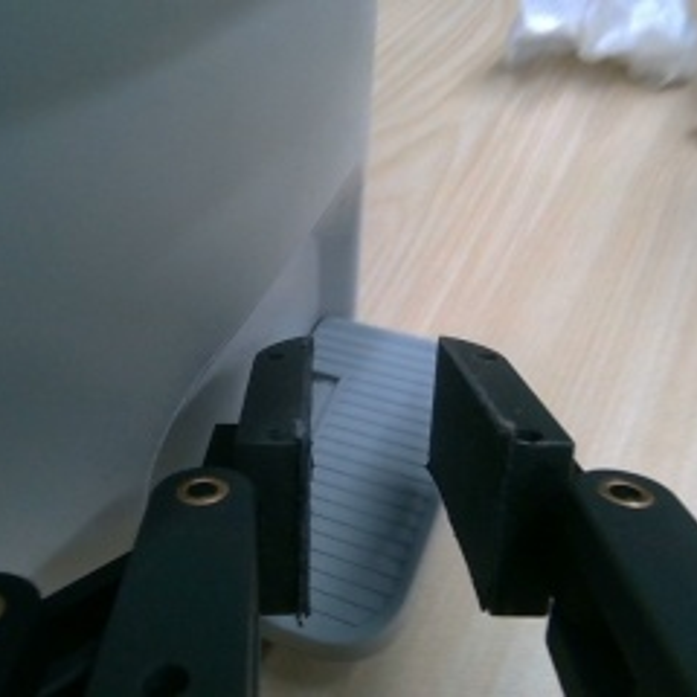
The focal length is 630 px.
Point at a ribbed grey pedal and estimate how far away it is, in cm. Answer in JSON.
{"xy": [364, 492], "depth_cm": 10.7}
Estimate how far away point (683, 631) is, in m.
0.048
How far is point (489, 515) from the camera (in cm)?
7.5
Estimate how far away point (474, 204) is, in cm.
22.4
